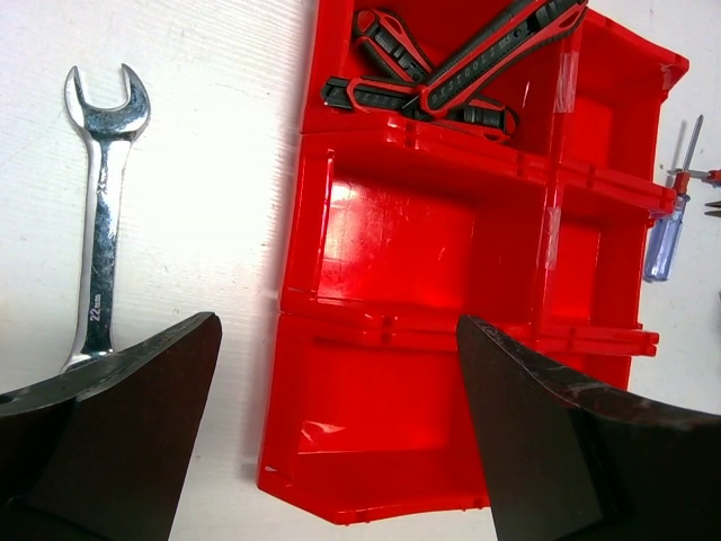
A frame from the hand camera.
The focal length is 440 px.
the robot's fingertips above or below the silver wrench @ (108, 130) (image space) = Below
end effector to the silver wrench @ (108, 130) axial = 0.162 m
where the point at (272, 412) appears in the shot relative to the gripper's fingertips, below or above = Below
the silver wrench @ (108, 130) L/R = Left
